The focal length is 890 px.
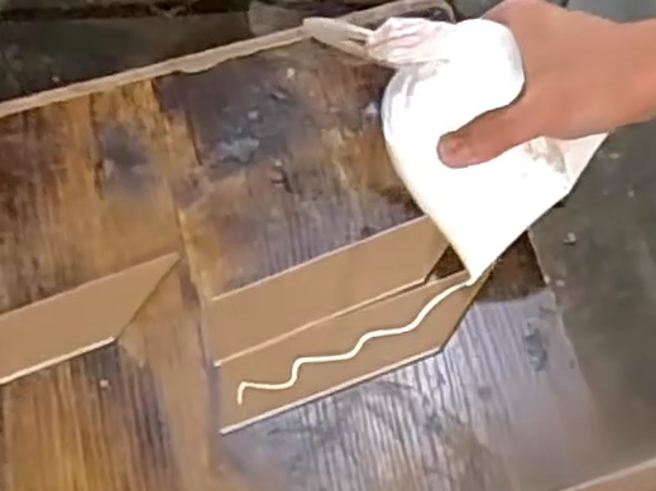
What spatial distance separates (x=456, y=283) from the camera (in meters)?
0.504

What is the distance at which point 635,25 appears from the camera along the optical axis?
0.431m

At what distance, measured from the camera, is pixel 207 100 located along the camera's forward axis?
600 millimetres

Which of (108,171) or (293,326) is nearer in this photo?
(293,326)

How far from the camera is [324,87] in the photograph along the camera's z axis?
58.6 centimetres

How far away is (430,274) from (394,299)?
0.025 metres

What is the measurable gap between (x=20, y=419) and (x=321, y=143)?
236mm

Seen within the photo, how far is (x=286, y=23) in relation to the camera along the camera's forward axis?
6.368ft

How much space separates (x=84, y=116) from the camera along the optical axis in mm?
605

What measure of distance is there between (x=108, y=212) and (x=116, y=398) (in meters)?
0.119

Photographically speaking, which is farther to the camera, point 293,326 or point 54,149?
point 54,149

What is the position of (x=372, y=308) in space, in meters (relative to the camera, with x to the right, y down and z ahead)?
(0.028, 0.036, 0.512)

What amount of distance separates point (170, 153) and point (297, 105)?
0.086 meters

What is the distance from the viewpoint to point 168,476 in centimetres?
50.3

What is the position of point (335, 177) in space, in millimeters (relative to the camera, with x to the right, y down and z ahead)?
(8, -43, 557)

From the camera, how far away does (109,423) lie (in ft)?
1.709

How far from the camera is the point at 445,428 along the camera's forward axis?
0.489 meters

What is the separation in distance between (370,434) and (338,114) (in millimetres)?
208

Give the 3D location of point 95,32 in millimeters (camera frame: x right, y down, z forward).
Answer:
(-458, -437, 1908)

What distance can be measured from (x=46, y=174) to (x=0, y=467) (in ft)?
0.591
